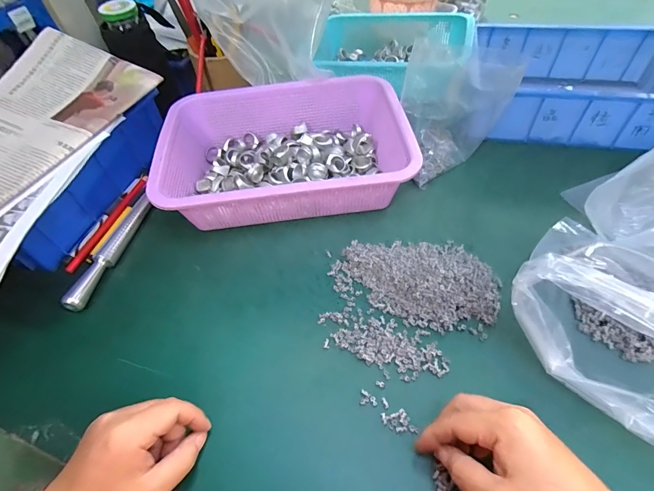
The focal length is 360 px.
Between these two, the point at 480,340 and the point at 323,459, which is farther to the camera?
the point at 480,340

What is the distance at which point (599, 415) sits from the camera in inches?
11.84

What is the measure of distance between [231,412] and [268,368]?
0.050m

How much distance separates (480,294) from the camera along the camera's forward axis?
0.369m

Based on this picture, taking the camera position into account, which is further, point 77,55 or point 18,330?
point 77,55

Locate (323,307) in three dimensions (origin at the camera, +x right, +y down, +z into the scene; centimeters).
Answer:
(-0.3, 6.5, 37.9)

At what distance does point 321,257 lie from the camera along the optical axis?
0.420m

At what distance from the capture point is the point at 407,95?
1.477ft

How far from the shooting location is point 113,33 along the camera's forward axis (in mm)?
495

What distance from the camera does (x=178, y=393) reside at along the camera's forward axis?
34.4 centimetres

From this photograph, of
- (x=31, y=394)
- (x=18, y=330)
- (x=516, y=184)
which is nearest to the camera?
(x=31, y=394)

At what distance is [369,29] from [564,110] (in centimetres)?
37.0

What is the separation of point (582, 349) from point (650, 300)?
108mm

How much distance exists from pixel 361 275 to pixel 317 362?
10.4cm

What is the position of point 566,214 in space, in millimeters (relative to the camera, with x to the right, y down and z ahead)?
(287, -37, 429)

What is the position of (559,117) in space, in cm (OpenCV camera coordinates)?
(31.3, -17.3, 48.3)

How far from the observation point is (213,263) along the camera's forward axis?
1.404ft

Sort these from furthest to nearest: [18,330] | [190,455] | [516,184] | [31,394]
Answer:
1. [516,184]
2. [18,330]
3. [31,394]
4. [190,455]

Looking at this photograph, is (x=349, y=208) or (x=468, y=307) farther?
(x=349, y=208)

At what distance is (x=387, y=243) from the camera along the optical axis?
0.427 m

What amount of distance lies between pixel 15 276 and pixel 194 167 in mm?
248

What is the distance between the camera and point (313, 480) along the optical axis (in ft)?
0.946

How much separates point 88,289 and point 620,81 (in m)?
0.841
